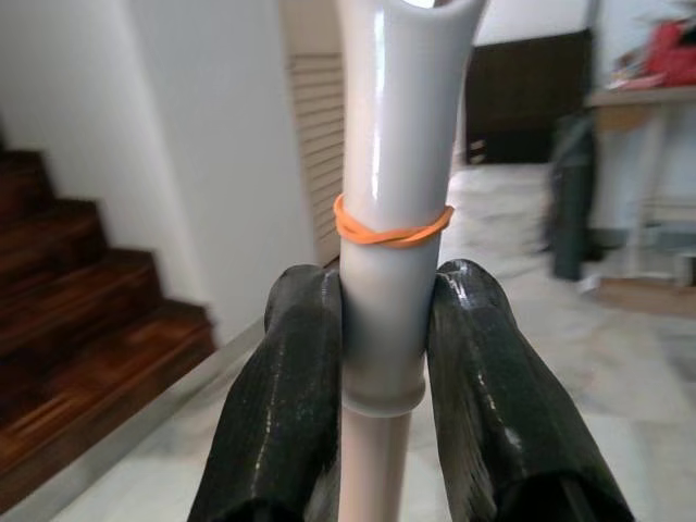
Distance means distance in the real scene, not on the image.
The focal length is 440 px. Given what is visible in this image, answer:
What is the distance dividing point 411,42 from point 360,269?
0.039 metres

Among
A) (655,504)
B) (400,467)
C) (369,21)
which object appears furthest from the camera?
(655,504)

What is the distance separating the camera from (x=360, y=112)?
0.239 feet

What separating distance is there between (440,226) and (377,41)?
36 mm

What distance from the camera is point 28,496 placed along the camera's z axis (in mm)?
898

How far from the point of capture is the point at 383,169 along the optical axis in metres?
0.075

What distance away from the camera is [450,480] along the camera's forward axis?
73 millimetres

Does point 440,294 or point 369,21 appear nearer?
point 369,21

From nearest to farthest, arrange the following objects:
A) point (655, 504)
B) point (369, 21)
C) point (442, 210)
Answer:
1. point (369, 21)
2. point (442, 210)
3. point (655, 504)

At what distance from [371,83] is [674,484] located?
3.866 ft

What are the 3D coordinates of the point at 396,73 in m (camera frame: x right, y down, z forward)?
(0.007, -0.029, 0.069)

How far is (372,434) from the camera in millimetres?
104

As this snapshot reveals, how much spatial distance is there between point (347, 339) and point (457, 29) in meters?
0.060

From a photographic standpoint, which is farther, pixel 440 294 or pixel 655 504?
pixel 655 504

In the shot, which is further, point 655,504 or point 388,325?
point 655,504

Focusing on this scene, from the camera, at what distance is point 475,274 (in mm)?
97

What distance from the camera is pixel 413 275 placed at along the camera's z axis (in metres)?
0.083

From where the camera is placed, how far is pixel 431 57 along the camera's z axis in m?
0.068

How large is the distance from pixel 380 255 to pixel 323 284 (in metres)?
0.014

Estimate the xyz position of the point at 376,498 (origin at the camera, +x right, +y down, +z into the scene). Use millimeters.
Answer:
(7, 64, 118)

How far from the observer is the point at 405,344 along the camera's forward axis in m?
0.091

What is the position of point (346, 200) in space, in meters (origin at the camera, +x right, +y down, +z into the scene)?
(-0.001, -0.011, 0.083)
